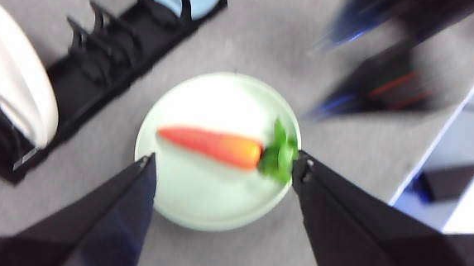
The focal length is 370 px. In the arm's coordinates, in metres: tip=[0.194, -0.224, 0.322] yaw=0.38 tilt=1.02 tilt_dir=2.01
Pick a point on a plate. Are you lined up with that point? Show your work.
Plate: pixel (204, 196)
Spot straight below the gripper: below the image
Gap right in the image: about -0.058 m
Gap up in the image: about 0.107 m
Image right, in the arm's axes = (cos(yaw), sin(yaw)) = (cos(0.38), sin(0.38)) = (0.929, 0.371)
Image up, in the arm's axes = (-sin(yaw), cos(yaw)) = (-0.371, 0.929)
Move = gap right * image right + gap up * image up = -0.058 * (0.929, 0.371) + 0.107 * (-0.371, 0.929) = (-0.094, 0.078) m
New position = tip + move = (0.194, -0.224) + (-0.094, 0.078) = (0.100, -0.146) m
Distance to move = sqrt((-0.094)^2 + 0.078^2) = 0.122 m
Lined up (within 0.02 m)? 0.122 >= 0.02, so no
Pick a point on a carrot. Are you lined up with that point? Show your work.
Carrot: pixel (213, 146)
Spot straight below the gripper: below the image
Gap right in the image: about -0.046 m
Gap up in the image: about 0.155 m
Image right, in the arm's axes = (cos(yaw), sin(yaw)) = (cos(0.38), sin(0.38)) = (0.929, 0.371)
Image up, in the arm's axes = (-sin(yaw), cos(yaw)) = (-0.371, 0.929)
Move = gap right * image right + gap up * image up = -0.046 * (0.929, 0.371) + 0.155 * (-0.371, 0.929) = (-0.100, 0.127) m
New position = tip + move = (0.194, -0.224) + (-0.100, 0.127) = (0.094, -0.097) m
Distance to move = sqrt((-0.100)^2 + 0.127^2) = 0.162 m
Lined up (within 0.02 m)? 0.162 >= 0.02, so no
